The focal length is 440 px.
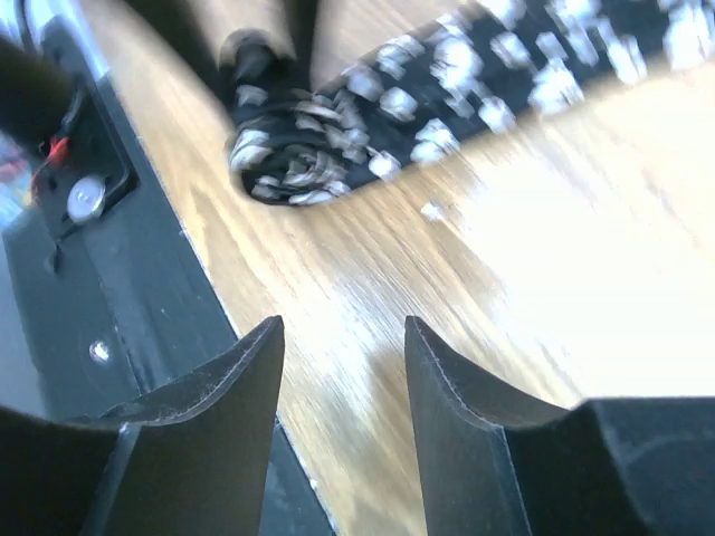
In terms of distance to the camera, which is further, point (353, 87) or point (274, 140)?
point (353, 87)

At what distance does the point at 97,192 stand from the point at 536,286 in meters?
0.264

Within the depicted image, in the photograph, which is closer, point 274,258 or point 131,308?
point 274,258

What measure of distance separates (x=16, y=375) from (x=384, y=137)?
0.258m

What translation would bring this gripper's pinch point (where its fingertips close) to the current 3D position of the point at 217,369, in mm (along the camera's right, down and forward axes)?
(-26, 3, -50)

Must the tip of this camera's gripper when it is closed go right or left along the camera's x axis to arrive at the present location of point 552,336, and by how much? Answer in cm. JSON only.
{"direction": "right", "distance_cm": 8.1}

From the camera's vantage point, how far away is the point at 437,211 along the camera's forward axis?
0.201 meters

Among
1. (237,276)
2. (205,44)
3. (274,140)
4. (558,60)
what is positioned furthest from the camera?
(237,276)

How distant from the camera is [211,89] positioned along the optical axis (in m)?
0.170

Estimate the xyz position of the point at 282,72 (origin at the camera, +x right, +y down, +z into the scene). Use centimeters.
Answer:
(-3.1, -7.8, 17.2)

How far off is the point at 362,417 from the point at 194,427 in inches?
4.88

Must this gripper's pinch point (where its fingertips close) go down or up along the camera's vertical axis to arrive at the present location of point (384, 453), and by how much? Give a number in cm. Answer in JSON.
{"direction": "down", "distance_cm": 5.6}

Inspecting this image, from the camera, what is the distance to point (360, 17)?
24.9 centimetres

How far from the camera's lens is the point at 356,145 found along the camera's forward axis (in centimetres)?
20.8

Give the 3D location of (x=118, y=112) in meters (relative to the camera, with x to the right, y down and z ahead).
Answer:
(-0.167, -0.110, 0.301)

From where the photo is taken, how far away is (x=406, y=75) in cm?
20.8

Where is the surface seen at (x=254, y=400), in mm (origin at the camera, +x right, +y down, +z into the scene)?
(-27, 33, 110)

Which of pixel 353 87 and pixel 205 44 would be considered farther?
pixel 353 87

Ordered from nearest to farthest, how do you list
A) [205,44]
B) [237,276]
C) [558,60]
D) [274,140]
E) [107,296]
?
[205,44] < [274,140] < [558,60] < [237,276] < [107,296]

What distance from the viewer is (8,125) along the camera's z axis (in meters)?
0.278

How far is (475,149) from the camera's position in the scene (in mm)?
202

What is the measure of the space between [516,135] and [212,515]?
0.186m

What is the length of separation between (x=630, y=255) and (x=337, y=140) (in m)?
0.127

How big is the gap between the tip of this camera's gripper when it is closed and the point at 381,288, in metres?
0.054

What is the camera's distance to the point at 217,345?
0.222 metres

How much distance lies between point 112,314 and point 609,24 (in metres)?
0.292

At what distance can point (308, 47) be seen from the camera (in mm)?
165
